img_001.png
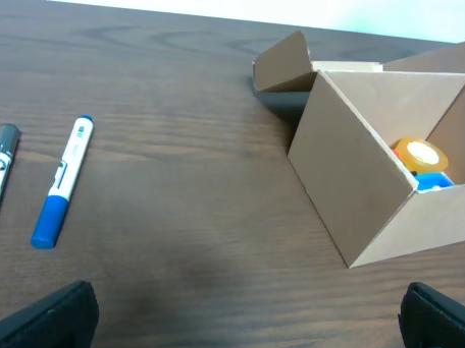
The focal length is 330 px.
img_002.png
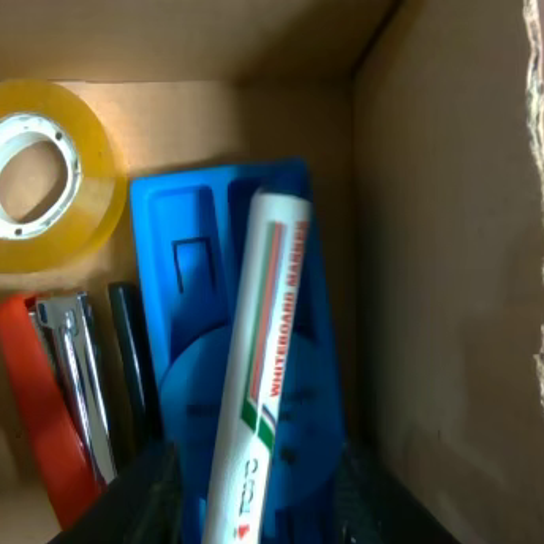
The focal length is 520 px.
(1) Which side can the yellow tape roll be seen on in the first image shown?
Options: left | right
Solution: right
